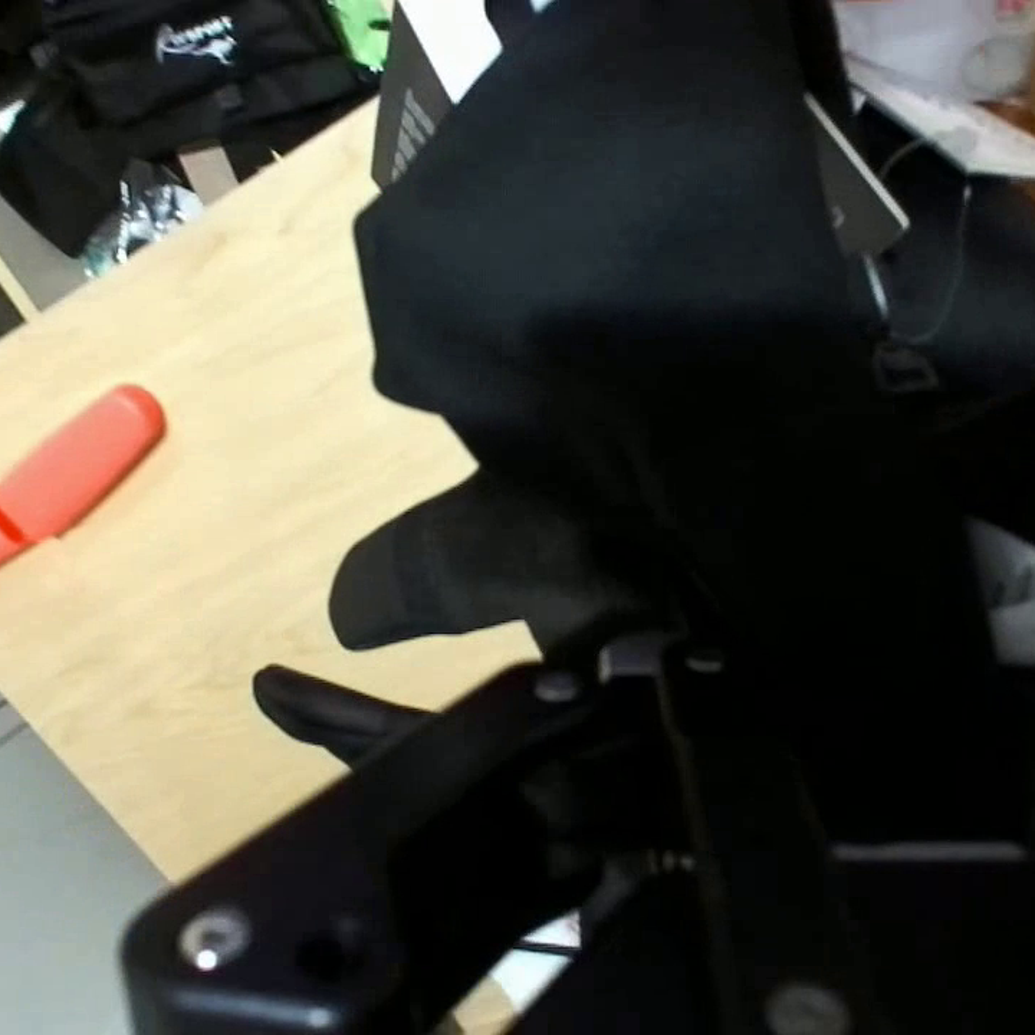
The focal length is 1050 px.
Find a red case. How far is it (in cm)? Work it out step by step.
Pixel: (74, 469)
Opposite edges: (4, 475), (50, 540)
Size in the image = √((50 - 4)² + (540 - 475)²) = 80 px
Real size ≈ 4.3 cm
Distance from the camera = focal length · real size / size in the image = 1050 · 4.3 / 80 = 56.4 cm
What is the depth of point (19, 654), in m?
0.663
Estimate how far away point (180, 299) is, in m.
0.540
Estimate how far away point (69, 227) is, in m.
0.721
